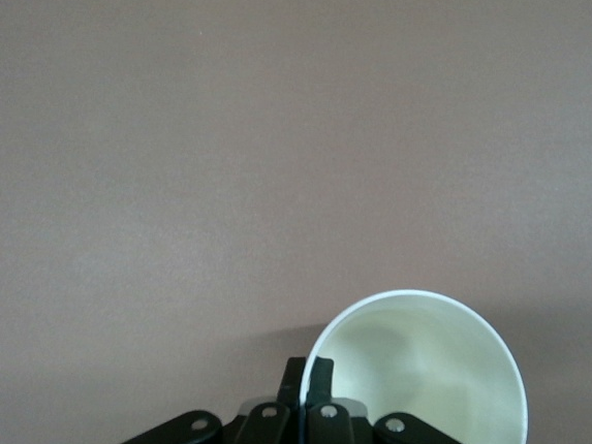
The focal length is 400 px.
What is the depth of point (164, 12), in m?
0.231
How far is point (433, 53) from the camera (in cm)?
23.2
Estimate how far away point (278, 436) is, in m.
0.107
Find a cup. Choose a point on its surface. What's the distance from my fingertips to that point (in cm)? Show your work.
Where the fingertips would meet: at (308, 396), depth: about 16.4 cm
Cup: at (414, 353), depth: about 19.5 cm
Forward = object depth - fingertip depth = 19.5 - 16.4 = 3.1 cm
Right of the fingertips: about 5.0 cm
Down from the fingertips: about -0.9 cm
Total distance = sqrt(forward^2 + right^2 + down^2) = sqrt(3.1^2 + 5.0^2 + (-0.9)^2) = 6.0 cm
